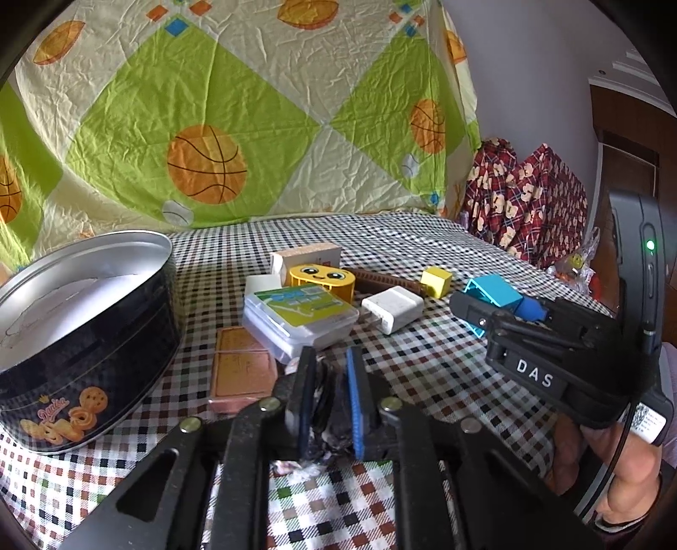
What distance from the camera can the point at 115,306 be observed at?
0.349 feet

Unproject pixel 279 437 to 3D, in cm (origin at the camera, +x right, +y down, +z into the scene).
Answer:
(-1.5, 4.5, 6.8)

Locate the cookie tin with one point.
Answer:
[85,330]

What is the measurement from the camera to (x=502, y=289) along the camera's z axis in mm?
157

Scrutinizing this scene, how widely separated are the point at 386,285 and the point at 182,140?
1.392 feet

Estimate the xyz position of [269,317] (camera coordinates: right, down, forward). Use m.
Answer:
(-0.037, 0.017, 0.154)

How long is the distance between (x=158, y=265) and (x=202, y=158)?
25.9cm

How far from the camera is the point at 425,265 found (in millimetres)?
355

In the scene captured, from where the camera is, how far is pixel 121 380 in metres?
0.11

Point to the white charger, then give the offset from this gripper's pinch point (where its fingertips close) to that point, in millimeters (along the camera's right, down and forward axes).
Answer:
[394, 307], offset (54, -19, 85)

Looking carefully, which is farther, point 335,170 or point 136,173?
point 335,170

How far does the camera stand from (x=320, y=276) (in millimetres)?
236

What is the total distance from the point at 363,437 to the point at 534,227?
954 millimetres

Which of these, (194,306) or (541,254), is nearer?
(194,306)

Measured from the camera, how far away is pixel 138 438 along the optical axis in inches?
3.98

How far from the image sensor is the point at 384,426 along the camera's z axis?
2.82 inches

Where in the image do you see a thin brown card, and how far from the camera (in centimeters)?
(243, 372), 14.5 centimeters

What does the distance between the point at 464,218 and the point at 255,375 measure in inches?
32.45

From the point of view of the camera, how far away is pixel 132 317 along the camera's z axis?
0.393 ft

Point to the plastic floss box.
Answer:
(298, 320)

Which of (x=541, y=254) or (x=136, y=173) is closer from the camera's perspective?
(x=136, y=173)
